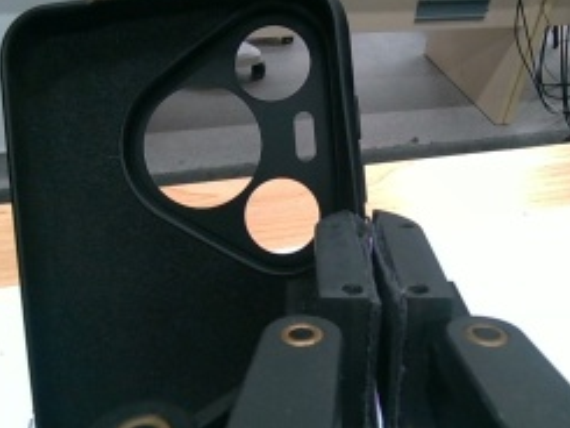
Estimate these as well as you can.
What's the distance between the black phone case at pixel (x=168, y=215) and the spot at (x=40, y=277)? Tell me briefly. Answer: Straight line: 0.044 metres.
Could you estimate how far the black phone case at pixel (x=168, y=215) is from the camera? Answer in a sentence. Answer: I'd say 0.162 metres.
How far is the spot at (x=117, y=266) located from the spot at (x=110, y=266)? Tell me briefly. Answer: About 0.002 metres, straight-line.
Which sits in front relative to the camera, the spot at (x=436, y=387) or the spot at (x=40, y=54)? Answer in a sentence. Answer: The spot at (x=436, y=387) is closest.
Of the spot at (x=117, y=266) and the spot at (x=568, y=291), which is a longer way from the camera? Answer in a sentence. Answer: It would be the spot at (x=568, y=291).
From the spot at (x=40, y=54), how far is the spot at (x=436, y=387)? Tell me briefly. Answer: approx 0.151 metres
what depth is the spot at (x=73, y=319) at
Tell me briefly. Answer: Maybe 0.162 metres.
